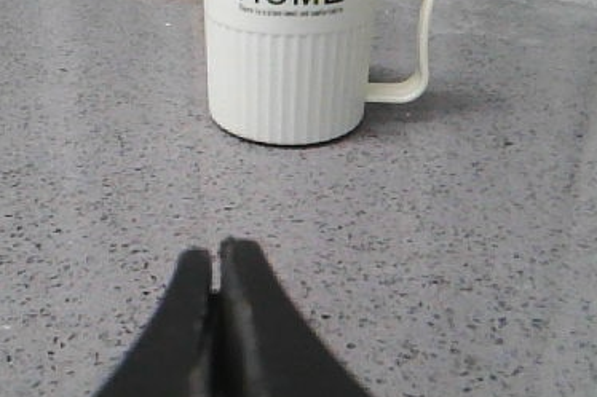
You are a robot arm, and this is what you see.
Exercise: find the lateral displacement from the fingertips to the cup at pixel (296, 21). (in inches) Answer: Right by 1.3 in.
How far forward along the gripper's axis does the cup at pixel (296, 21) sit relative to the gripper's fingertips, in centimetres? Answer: Roughly 21.0 cm.
